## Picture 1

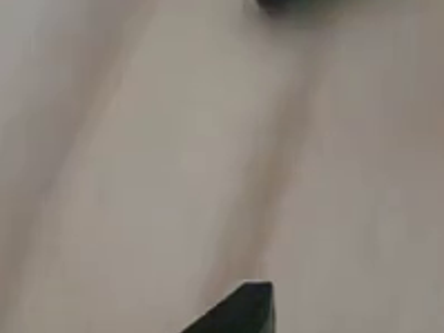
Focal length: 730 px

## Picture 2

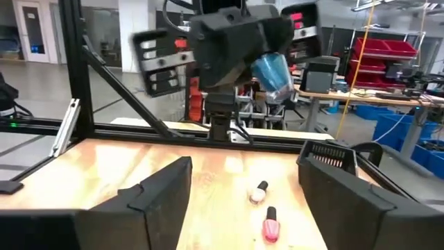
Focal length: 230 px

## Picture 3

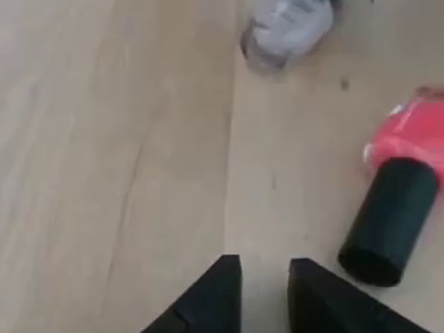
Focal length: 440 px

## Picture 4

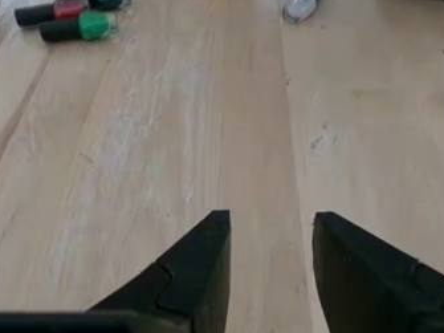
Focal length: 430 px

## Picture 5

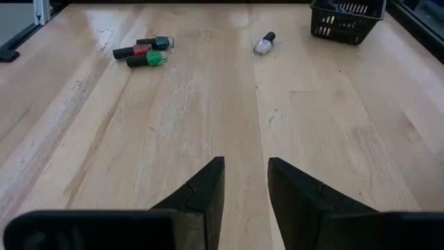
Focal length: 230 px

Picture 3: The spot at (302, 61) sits 6 inches from the camera.
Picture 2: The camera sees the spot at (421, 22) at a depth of 170 inches.
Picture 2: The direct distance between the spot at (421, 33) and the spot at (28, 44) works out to 306 inches.
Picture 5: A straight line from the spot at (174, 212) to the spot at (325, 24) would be 17 inches long.
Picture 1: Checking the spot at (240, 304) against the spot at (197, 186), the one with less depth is the spot at (240, 304).
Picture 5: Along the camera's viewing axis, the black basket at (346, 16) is 14 inches out.
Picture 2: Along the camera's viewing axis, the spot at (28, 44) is 178 inches out.
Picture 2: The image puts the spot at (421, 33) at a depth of 168 inches.
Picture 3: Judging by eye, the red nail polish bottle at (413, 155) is 5 inches from the camera.
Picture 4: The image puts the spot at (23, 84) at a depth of 13 inches.
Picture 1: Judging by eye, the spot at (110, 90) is 7 inches from the camera.
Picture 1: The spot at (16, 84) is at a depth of 7 inches.
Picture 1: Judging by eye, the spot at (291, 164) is 7 inches from the camera.
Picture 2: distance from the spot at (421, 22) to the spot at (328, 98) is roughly 160 inches
